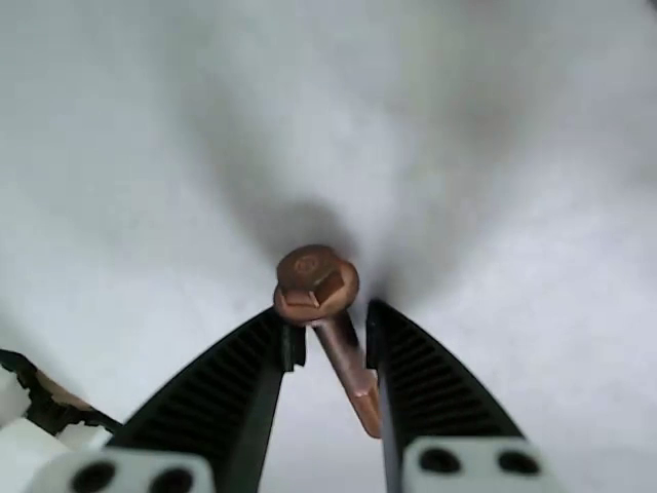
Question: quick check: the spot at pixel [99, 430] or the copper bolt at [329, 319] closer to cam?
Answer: That would be the copper bolt at [329, 319].

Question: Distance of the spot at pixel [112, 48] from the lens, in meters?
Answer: Somewhere near 0.102m.

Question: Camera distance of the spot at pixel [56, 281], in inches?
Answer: About 6.4in.

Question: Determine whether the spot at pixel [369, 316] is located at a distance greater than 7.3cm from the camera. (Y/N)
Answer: Y

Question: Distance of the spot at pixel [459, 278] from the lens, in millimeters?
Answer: Its depth is about 112mm.

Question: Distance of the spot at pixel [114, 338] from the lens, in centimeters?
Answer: Looks like 17.4cm.

